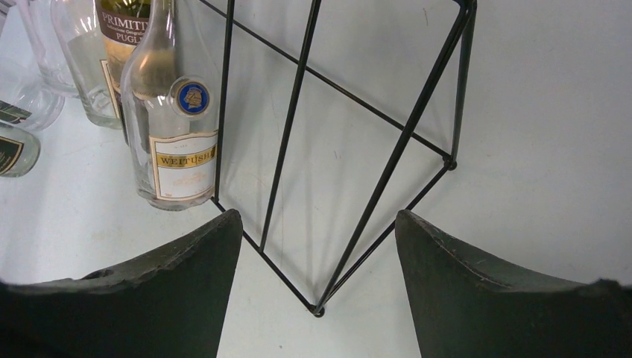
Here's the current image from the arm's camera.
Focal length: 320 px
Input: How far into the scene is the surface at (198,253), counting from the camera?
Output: 3.9 inches
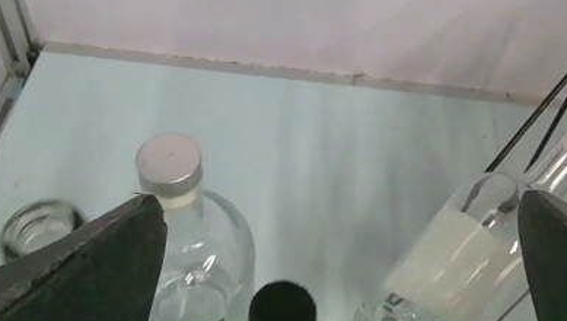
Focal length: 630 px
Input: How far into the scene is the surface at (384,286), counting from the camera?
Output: 18.6 inches
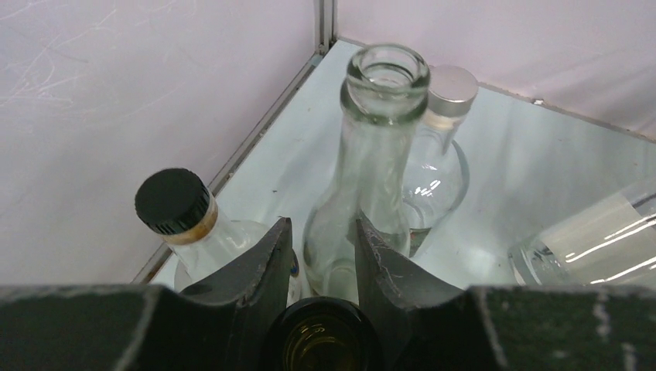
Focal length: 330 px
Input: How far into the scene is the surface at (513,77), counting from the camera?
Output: 20.7 inches
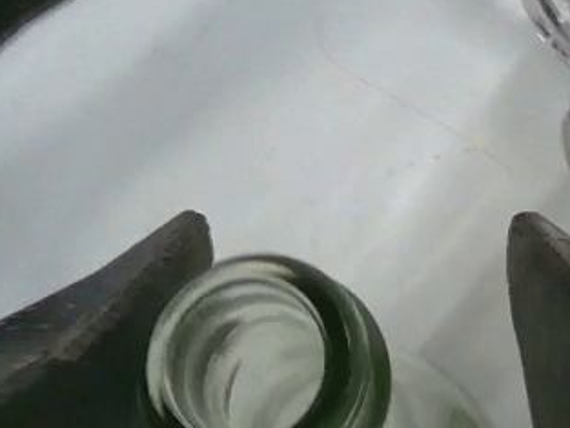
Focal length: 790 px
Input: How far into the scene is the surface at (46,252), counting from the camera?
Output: 17.9 inches
